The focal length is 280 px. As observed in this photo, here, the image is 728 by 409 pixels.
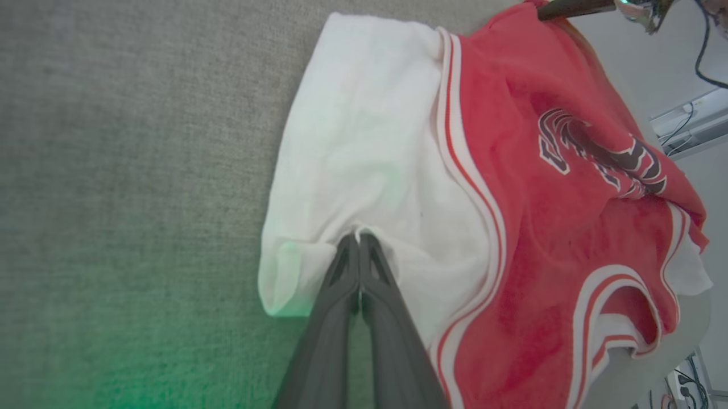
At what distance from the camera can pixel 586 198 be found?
173 mm

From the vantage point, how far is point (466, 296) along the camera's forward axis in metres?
0.111

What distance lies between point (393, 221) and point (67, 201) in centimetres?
9.7

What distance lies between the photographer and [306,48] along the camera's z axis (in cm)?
10.9

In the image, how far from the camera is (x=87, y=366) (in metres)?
0.065

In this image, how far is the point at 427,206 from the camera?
11.5cm

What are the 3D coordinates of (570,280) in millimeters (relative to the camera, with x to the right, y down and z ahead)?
(122, 50, 159)

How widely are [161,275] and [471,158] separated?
12.0 centimetres

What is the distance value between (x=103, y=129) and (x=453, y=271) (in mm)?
124

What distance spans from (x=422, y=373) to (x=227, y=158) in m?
0.079

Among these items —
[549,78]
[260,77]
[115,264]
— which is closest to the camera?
[115,264]

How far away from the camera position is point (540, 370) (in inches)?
5.01

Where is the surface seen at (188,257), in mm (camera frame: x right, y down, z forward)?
(-49, 18, 78)

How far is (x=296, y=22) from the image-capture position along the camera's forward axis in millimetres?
110

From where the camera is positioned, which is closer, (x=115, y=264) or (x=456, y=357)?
(x=115, y=264)

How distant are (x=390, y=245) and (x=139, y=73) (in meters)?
0.099

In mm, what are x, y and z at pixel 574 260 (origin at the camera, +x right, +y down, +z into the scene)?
(130, 40, 167)

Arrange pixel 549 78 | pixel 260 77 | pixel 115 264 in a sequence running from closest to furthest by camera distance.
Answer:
pixel 115 264, pixel 260 77, pixel 549 78

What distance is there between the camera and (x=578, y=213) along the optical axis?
0.543 ft

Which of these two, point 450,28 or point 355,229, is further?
point 450,28

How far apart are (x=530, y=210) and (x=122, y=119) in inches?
6.86

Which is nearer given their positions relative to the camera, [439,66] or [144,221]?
[144,221]

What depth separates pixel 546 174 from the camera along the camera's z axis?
0.161 meters
